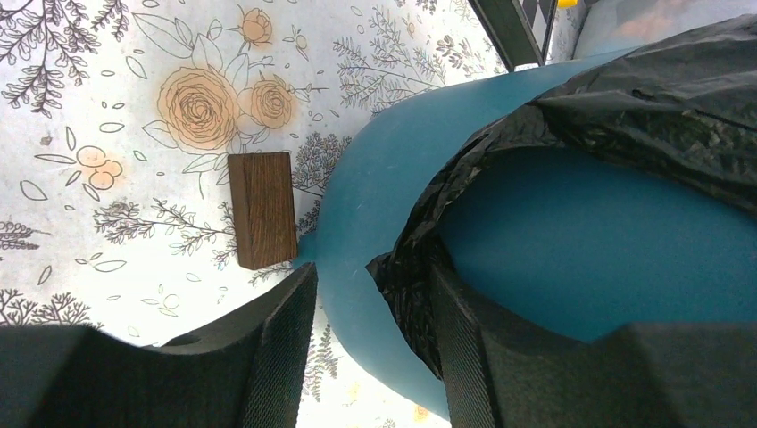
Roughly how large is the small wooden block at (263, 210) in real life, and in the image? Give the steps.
Real span: about 5.9 cm
Endpoints: (258, 153), (268, 265)
Span in pixels = sqrt((268 - 258)^2 + (265 - 153)^2) = 112 px
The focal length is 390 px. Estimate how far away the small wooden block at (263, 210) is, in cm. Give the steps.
Depth = focal length * real span / span in pixels = 390 * 5.9 / 112 = 20.5 cm
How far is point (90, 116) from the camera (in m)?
0.150
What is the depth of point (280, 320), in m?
0.092
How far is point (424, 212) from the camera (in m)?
0.149
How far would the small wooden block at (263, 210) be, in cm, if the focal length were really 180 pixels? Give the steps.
Depth = focal length * real span / span in pixels = 180 * 5.9 / 112 = 9.5 cm
